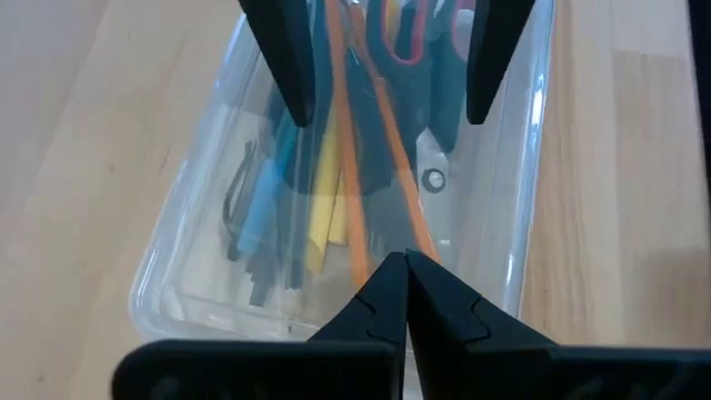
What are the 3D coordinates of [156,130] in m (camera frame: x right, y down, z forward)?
(-0.096, -0.035, 0.170)

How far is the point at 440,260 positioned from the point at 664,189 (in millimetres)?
115

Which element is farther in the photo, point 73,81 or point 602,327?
point 73,81

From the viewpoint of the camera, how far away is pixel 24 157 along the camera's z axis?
0.165 m

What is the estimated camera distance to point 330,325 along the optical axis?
6.2cm

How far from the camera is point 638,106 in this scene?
18.0 centimetres

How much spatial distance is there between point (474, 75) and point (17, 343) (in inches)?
8.15

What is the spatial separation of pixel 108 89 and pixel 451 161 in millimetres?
171

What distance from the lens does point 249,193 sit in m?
0.165

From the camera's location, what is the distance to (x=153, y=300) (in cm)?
15.2

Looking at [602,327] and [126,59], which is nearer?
[602,327]

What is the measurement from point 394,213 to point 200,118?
0.339 feet

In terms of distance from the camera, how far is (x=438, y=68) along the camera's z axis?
18.1 cm

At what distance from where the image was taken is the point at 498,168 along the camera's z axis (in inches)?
6.74

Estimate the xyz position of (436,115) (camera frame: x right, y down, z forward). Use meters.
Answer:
(0.038, -0.043, 0.175)

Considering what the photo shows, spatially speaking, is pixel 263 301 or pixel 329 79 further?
pixel 329 79

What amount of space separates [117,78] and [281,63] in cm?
11.3

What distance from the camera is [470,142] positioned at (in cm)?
17.5

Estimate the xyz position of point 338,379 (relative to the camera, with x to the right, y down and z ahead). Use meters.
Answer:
(-0.002, 0.017, 0.035)

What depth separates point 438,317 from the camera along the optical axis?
0.068 metres

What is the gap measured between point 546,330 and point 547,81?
12.1cm
